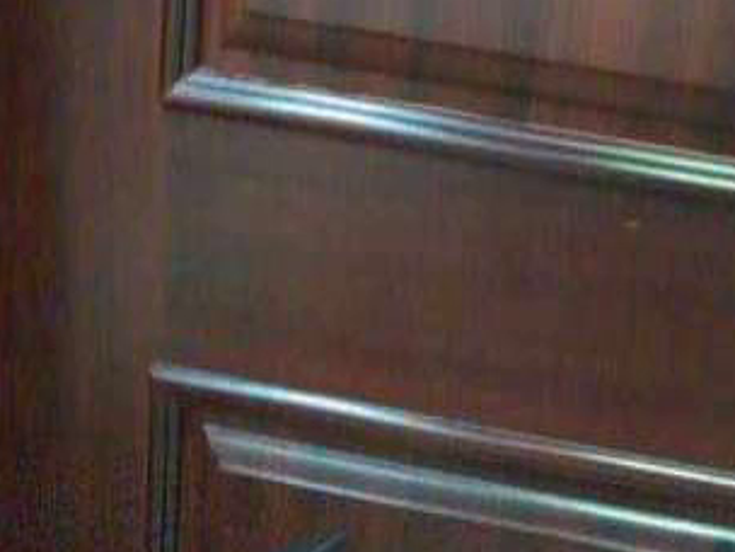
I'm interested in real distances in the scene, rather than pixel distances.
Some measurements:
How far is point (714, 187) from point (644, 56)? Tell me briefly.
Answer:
Best guess: 0.070 metres.
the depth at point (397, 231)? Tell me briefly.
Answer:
Estimated at 0.483 metres.
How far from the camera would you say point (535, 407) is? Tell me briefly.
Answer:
0.477 metres from the camera.
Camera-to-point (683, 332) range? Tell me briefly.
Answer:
0.449 metres from the camera.
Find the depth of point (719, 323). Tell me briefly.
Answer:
0.443 metres or so.
